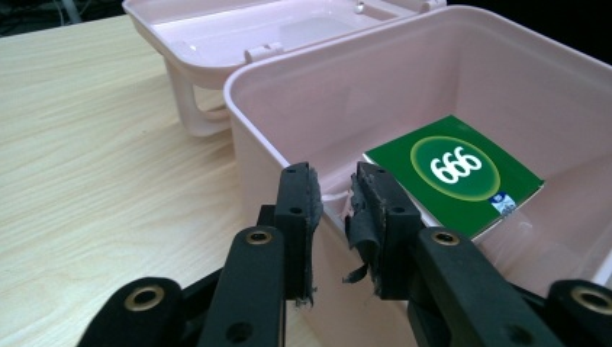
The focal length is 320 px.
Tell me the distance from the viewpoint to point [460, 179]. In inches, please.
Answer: Maybe 7.1 in.
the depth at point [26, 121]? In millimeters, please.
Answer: It's about 288 mm away.
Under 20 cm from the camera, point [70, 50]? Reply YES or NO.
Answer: NO
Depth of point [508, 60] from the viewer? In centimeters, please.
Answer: The depth is 23.1 cm.
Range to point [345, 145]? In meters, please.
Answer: Roughly 0.247 m from the viewpoint.
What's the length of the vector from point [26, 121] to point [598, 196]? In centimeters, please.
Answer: Approximately 47.3 cm.
